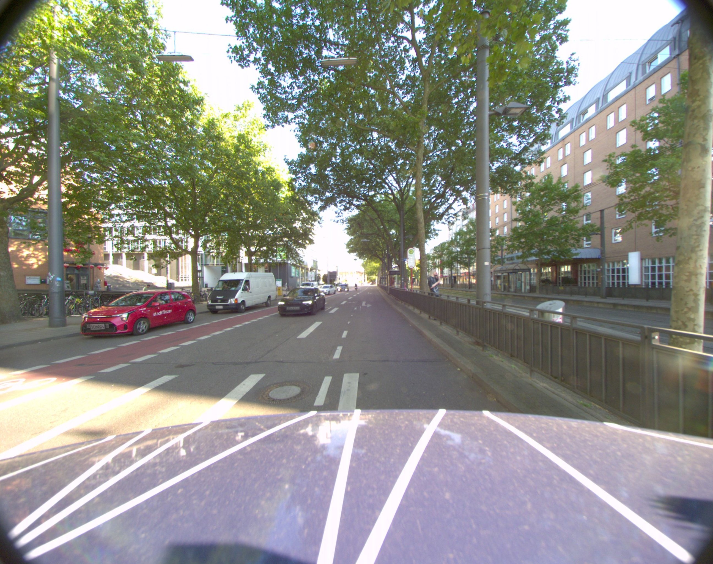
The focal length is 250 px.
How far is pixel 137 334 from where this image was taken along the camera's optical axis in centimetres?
827

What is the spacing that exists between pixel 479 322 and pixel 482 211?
7.34ft

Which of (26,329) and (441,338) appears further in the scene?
(26,329)

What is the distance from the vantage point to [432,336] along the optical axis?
694 centimetres

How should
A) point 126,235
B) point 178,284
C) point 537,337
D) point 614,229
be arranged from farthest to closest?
point 178,284, point 614,229, point 126,235, point 537,337

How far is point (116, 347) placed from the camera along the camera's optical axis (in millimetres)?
7268

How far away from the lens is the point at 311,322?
35.3 feet

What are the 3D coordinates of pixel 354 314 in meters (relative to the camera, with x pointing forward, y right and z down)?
(13.41, -0.16, 1.57)

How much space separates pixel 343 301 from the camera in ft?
76.1

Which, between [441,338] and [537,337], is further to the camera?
[441,338]

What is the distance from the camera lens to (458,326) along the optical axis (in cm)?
611

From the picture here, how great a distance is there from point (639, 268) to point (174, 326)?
1638 inches

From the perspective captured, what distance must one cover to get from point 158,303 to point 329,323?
21.5 ft

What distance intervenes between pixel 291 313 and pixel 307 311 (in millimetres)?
750

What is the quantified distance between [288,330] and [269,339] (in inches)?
61.3

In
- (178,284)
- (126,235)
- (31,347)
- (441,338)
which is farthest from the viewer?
(178,284)

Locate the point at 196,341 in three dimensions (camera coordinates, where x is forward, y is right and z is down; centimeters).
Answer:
(790, -510, 177)

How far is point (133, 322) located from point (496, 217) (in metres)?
64.6

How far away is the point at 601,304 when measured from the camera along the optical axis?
14.5m

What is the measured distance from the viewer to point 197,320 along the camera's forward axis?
1251 centimetres

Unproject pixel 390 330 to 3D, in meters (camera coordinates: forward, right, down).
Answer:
(8.71, 1.13, 1.57)

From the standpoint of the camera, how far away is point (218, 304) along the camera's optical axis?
13913 mm

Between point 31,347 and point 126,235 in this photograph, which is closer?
point 31,347
